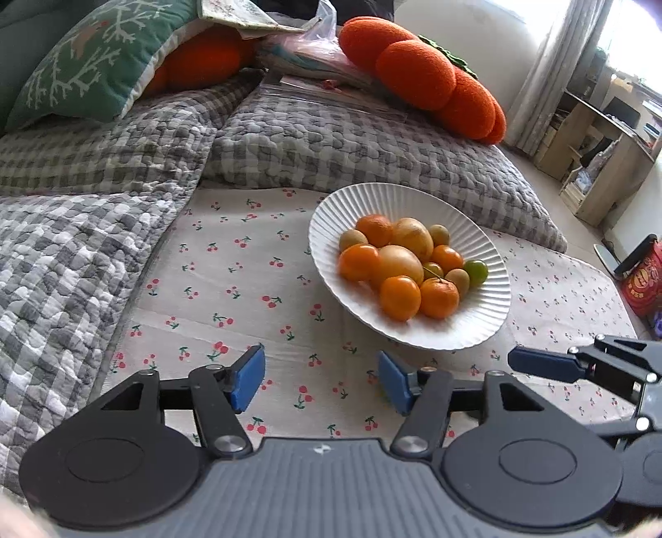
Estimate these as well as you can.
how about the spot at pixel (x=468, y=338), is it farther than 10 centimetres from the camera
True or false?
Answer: True.
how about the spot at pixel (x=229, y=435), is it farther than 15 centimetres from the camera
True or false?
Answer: False.
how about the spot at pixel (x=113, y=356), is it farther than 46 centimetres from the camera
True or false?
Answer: False.
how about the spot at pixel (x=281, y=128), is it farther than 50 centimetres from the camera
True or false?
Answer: False.
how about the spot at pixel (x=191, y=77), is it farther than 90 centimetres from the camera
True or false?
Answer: False.
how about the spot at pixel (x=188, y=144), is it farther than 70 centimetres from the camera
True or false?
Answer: False.
